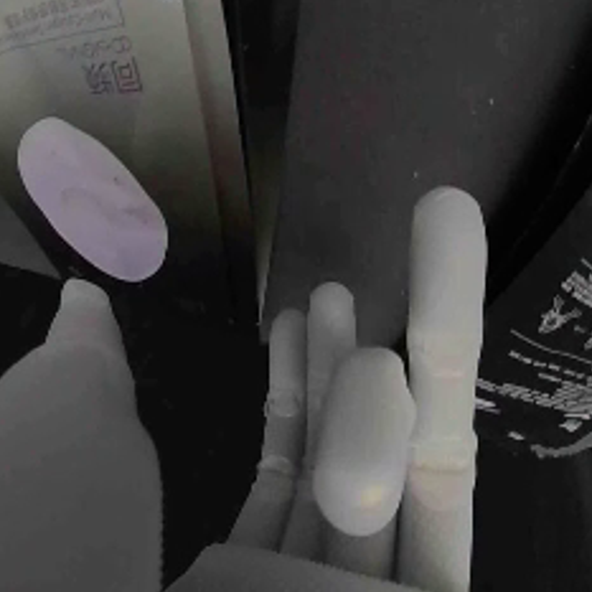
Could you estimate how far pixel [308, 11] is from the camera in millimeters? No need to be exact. 106
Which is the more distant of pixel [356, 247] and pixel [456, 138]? pixel [356, 247]
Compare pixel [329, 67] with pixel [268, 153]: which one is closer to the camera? pixel [329, 67]
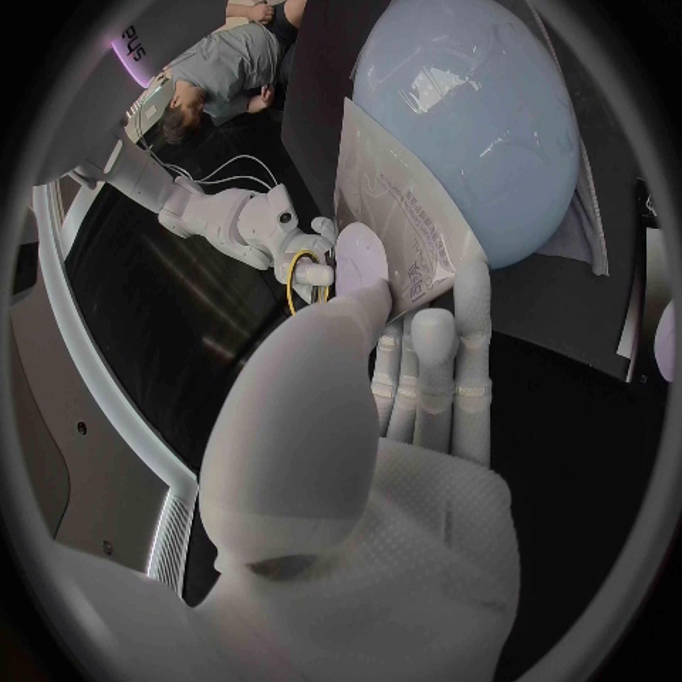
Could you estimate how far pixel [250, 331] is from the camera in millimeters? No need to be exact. 1008
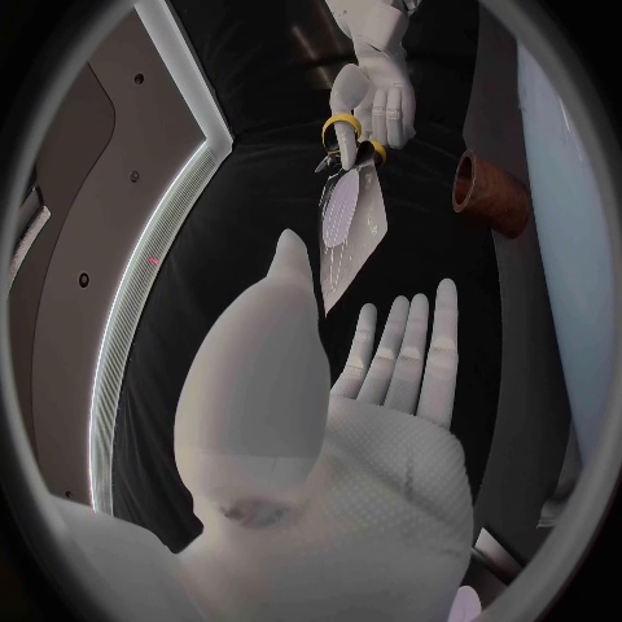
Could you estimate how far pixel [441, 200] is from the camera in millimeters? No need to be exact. 611
